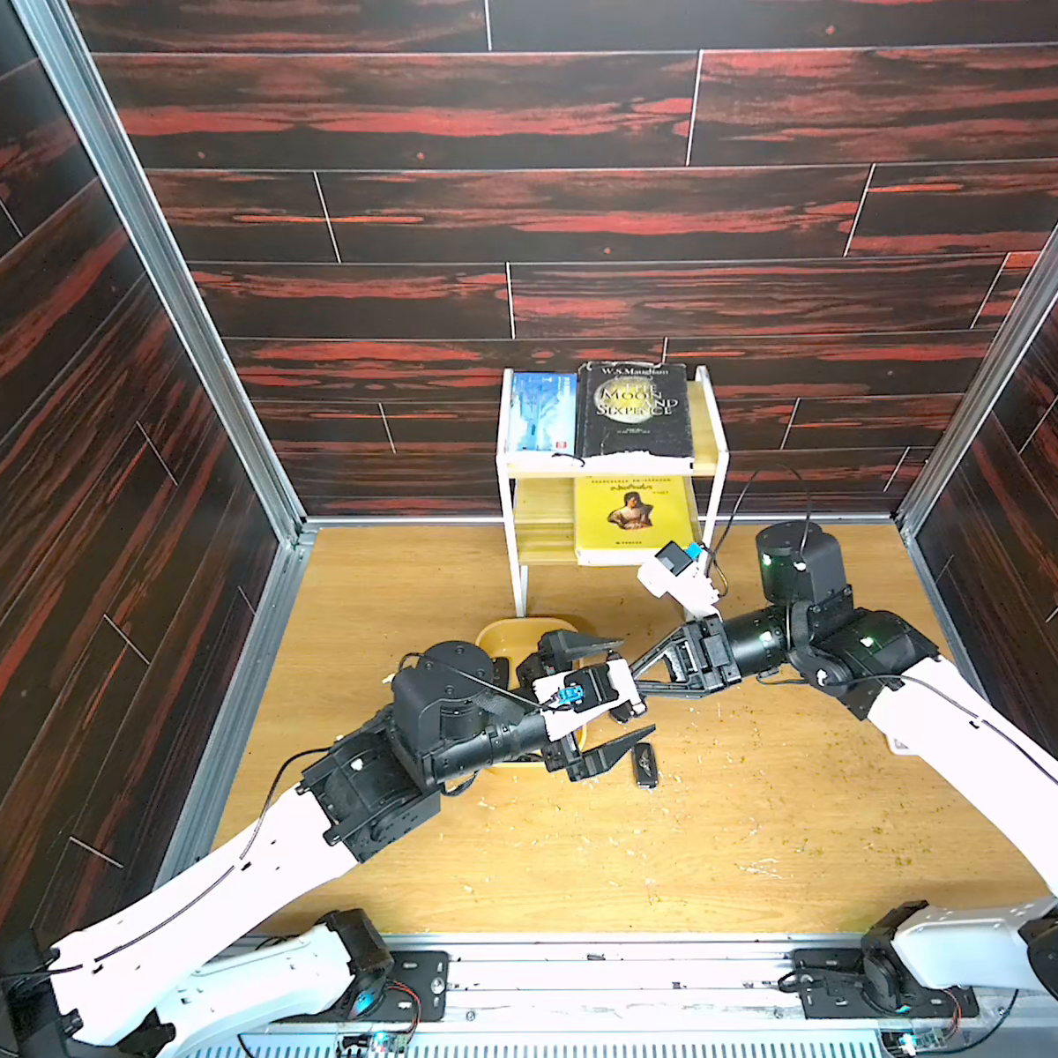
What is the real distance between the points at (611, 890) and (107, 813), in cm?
62.6
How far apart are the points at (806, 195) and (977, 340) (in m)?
0.385
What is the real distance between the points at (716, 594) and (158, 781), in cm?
79.3
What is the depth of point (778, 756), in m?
0.942
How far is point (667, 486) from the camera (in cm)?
101.6
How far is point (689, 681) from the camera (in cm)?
57.5
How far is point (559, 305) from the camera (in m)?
0.914
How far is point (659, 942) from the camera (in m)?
0.789
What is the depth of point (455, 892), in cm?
82.4
